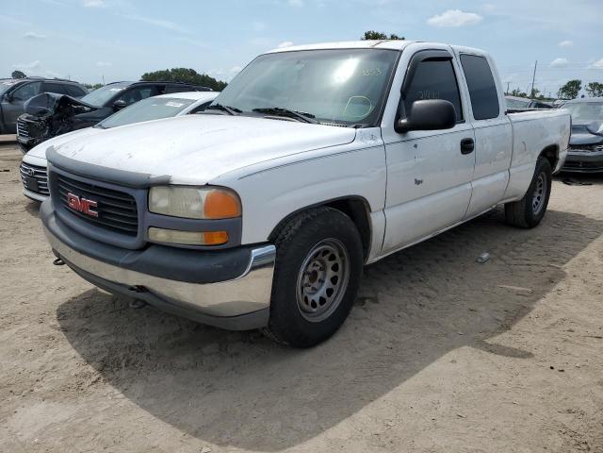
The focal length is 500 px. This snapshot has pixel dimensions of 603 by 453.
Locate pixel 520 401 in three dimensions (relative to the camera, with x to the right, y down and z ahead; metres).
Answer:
(1.18, 0.94, 2.71)

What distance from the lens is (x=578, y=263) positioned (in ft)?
16.0

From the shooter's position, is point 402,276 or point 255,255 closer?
point 255,255

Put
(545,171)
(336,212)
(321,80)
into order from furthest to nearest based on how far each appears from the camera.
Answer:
(545,171) → (321,80) → (336,212)

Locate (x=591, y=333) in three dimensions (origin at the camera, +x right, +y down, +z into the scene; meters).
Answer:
(2.01, 0.74, 3.49)

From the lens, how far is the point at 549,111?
6.01 m

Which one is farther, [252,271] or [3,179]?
[3,179]

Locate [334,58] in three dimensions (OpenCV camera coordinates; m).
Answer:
(0.25, -1.27, 3.82)

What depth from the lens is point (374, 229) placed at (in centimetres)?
342

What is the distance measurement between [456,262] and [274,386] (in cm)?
268

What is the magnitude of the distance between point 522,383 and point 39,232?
16.8 ft

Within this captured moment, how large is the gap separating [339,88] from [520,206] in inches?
128

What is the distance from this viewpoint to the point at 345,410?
8.62ft

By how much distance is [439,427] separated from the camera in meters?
2.50

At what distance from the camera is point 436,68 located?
4117 mm

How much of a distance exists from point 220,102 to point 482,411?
303 centimetres

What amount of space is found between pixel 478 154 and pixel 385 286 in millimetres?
1412

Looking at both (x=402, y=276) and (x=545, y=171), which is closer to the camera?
(x=402, y=276)

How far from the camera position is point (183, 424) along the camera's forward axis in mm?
2523

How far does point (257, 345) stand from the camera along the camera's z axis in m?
3.28

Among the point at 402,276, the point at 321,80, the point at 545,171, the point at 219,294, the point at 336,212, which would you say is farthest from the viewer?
the point at 545,171

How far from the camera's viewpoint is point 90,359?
10.1ft

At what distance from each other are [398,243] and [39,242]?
12.6ft
